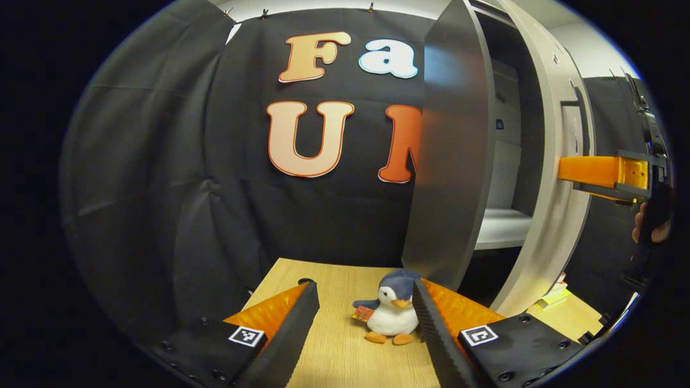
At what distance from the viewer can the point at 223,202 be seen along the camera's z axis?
70.2cm

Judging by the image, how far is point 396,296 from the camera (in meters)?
0.34

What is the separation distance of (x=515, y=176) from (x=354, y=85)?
26.54 inches

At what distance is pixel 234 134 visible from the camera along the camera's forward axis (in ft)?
2.26

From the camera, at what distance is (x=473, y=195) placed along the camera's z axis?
0.827 feet

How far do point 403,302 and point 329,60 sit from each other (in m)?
0.89

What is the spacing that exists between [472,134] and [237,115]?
796mm

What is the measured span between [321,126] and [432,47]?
18.48 inches

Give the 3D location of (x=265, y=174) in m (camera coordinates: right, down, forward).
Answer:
(-0.302, -0.084, 0.728)

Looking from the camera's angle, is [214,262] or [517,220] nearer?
[517,220]

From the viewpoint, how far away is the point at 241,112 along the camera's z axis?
67.4 cm

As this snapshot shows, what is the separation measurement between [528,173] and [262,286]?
3.038ft

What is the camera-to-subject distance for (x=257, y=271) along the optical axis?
0.83 meters

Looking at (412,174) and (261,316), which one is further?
(412,174)

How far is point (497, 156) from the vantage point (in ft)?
1.62

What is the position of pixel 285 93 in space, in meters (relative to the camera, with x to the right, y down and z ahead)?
(-0.232, -0.421, 0.655)

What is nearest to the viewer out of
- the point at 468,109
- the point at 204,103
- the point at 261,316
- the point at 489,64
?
the point at 261,316

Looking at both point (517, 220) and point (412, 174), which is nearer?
point (517, 220)

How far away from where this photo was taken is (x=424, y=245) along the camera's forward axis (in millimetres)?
425

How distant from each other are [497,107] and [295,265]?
93.8 centimetres

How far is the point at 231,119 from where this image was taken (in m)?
0.66

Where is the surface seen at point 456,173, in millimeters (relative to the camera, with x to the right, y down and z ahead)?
(190, -40, 310)

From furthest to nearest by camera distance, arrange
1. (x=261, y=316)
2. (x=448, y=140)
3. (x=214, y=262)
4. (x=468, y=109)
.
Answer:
(x=214, y=262) > (x=448, y=140) > (x=468, y=109) > (x=261, y=316)
